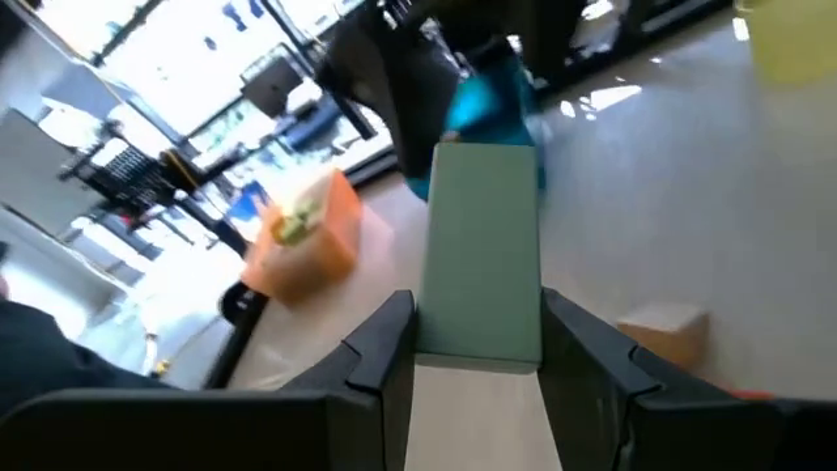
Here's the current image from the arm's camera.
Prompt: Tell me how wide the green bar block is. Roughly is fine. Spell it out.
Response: three centimetres

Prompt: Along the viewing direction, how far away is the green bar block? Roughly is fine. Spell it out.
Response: ten centimetres

